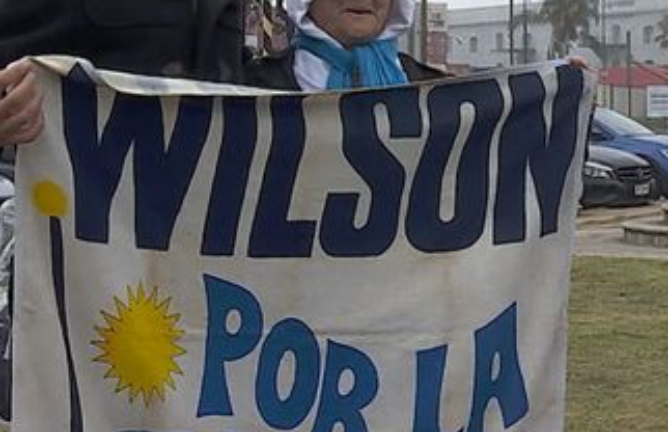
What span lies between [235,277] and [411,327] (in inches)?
14.6

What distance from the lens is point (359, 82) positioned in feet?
10.0

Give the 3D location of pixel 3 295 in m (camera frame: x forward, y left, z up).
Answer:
(2.82, 0.62, -0.15)

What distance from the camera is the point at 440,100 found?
3.01 meters

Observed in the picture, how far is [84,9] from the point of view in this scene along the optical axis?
8.59 ft

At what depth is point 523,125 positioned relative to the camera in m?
3.15

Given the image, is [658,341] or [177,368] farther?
[658,341]

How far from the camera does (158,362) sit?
2.76 meters

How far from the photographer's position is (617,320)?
377 inches

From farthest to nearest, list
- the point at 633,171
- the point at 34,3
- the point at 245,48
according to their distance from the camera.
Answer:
1. the point at 633,171
2. the point at 245,48
3. the point at 34,3

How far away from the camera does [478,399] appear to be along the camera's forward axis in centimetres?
304

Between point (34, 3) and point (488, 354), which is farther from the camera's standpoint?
point (488, 354)

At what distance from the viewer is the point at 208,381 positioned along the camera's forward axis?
2.79 meters

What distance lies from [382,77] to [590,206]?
17181 millimetres

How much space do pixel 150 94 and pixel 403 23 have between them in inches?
26.5

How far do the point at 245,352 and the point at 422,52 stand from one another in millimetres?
39988

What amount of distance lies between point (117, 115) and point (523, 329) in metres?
0.96

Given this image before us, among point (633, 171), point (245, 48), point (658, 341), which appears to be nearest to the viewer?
point (245, 48)

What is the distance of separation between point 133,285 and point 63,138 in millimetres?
298

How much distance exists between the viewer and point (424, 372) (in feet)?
9.74

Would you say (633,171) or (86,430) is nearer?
(86,430)

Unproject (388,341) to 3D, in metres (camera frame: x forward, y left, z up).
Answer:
(2.93, -0.10, -0.24)

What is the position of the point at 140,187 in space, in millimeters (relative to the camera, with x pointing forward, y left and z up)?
(2744, 350, 50)
